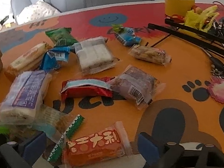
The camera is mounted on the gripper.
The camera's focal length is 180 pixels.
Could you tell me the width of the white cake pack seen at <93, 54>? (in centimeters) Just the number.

4.9

